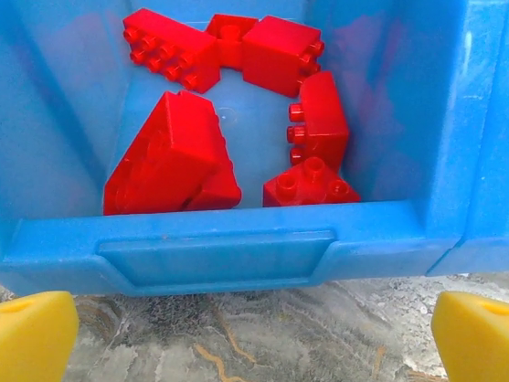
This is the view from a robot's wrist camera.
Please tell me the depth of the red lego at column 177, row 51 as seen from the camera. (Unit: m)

roughly 0.216 m

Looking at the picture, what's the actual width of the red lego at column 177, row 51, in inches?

roughly 1.3 in

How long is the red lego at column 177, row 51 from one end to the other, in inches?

roughly 2.6 in

